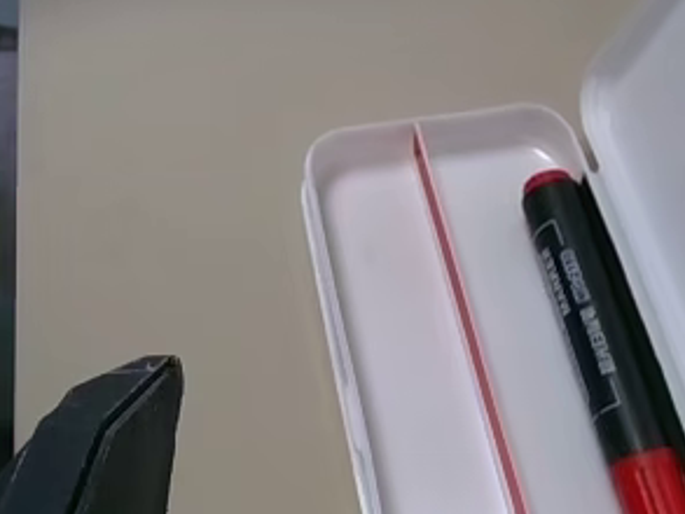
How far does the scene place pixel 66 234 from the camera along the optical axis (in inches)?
11.01

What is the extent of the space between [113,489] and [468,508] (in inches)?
5.97

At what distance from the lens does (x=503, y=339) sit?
25.5cm

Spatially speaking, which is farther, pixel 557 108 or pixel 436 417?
pixel 557 108

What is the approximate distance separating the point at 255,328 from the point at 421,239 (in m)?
0.06

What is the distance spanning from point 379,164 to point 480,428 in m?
0.09

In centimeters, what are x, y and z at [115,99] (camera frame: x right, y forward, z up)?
(-7.4, 30.8, 5.1)

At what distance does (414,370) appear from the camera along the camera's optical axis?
0.25 metres

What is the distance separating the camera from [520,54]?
0.32m

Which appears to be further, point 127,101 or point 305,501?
point 127,101

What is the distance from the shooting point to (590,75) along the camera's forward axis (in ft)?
0.92

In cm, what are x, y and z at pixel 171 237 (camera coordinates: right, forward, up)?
(-5.1, 27.9, 0.6)

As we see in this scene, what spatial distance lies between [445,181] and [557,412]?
0.08 meters

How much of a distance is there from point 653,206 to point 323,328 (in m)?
0.10

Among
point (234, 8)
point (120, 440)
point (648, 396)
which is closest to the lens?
point (120, 440)

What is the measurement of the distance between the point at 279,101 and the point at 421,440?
0.415ft

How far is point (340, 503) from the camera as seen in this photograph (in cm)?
23.4

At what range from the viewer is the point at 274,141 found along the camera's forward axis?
298 mm

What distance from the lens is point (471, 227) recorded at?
0.904 feet

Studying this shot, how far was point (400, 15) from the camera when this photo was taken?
0.33m

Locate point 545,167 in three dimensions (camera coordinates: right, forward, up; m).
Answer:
(0.063, 0.286, 0.028)

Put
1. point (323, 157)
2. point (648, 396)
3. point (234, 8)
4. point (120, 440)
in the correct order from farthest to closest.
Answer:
point (234, 8) → point (323, 157) → point (648, 396) → point (120, 440)
